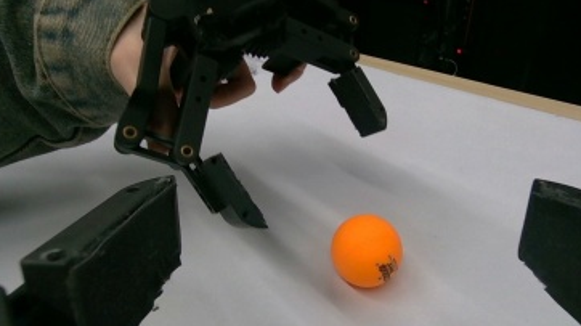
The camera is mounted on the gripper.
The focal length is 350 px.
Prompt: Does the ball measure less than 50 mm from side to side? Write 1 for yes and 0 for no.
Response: 1

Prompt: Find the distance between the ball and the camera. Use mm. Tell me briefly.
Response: In this image, the depth of the ball is roughly 182 mm.

